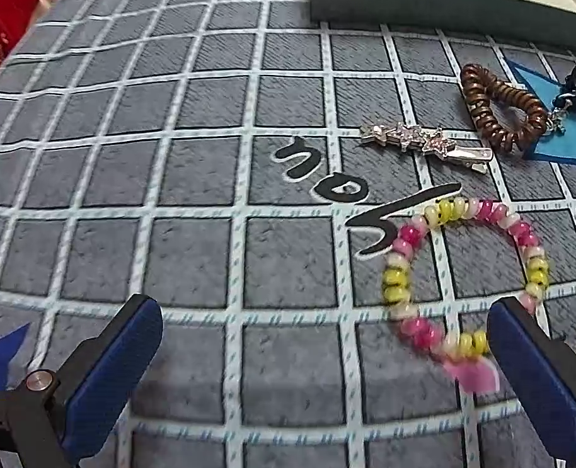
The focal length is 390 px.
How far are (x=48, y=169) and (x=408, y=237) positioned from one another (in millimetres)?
173

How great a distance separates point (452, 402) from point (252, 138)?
13.6 centimetres

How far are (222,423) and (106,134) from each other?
144mm

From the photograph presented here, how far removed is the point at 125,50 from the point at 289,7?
0.11m

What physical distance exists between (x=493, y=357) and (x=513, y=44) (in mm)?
218

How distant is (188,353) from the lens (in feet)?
0.42

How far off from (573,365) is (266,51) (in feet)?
0.68

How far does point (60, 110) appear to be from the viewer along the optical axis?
18.9 cm

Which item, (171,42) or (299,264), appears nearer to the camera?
(299,264)

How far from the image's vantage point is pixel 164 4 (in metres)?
0.24

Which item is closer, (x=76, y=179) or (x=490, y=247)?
(x=490, y=247)

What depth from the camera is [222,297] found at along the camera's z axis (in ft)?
0.45

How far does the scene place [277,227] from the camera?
15.1 cm

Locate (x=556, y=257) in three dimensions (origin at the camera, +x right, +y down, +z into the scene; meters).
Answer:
(0.116, 0.014, 0.141)

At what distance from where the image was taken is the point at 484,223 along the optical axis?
0.15 m

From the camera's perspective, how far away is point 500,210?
144 millimetres

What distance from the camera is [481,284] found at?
13.7cm

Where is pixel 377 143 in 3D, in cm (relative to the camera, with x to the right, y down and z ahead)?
(4.1, -4.1, 17.2)

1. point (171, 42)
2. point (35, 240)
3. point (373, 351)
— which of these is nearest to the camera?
point (373, 351)

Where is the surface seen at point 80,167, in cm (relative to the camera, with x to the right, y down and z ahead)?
(-10.2, -2.9, 16.8)

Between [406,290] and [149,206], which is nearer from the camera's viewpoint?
[406,290]

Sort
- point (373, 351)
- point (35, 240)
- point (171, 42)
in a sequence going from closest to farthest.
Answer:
point (373, 351)
point (35, 240)
point (171, 42)

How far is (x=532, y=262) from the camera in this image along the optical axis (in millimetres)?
133
